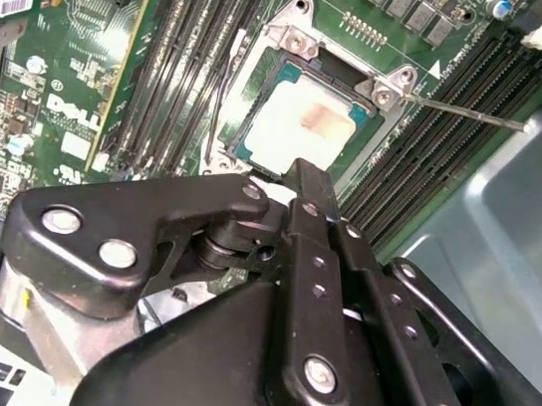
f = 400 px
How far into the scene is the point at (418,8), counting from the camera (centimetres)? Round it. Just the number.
16
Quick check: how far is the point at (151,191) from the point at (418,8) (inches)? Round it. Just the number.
5
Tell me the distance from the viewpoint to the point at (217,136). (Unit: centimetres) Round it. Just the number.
20
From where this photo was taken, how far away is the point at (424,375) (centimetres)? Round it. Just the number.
7
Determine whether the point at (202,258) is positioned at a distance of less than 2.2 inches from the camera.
no
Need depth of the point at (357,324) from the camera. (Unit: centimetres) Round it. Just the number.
9
